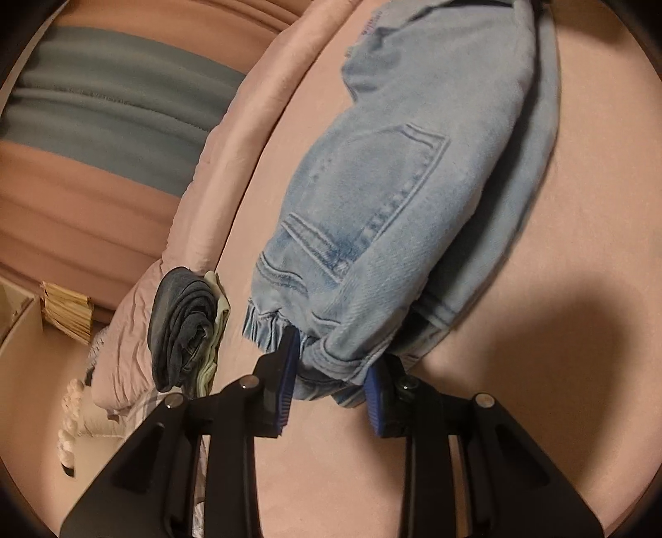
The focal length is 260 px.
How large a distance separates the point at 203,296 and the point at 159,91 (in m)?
1.20

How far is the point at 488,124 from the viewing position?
0.07 m

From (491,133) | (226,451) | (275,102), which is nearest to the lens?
(226,451)

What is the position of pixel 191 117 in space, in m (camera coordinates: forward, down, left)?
(0.949, -0.749, 0.678)

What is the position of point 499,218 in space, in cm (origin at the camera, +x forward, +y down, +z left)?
(8.8, -2.1, -7.1)

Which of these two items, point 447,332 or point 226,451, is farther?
point 447,332

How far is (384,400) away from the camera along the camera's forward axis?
0.07m

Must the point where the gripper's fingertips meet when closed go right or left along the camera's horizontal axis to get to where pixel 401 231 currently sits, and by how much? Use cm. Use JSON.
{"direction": "right", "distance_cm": 2.6}

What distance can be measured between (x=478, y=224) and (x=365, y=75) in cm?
17.5

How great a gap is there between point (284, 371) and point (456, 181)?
0.307 ft

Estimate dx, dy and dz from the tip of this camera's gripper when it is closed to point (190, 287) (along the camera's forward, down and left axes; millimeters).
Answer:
(232, -8, 221)

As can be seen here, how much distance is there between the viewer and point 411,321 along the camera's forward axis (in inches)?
4.32

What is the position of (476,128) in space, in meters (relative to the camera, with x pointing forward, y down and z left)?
(0.078, -0.056, -0.058)

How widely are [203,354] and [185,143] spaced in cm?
110.8

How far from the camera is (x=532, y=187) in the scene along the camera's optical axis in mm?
79

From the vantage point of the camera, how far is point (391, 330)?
0.310ft

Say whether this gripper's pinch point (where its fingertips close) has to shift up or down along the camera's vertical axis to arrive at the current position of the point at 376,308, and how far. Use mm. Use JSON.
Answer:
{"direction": "up", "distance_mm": 21}

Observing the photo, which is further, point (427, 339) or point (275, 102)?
point (275, 102)

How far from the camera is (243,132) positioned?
461 mm

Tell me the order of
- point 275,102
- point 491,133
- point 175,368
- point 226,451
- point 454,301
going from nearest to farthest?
point 226,451 → point 491,133 → point 454,301 → point 175,368 → point 275,102

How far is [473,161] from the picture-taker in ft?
0.25

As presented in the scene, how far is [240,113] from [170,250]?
0.57m

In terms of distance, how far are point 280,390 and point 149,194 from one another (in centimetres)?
132.8

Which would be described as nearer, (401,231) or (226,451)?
(226,451)

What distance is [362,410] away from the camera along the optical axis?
113 millimetres

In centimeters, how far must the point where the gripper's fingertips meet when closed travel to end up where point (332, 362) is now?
2.9

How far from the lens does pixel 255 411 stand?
0.07 metres
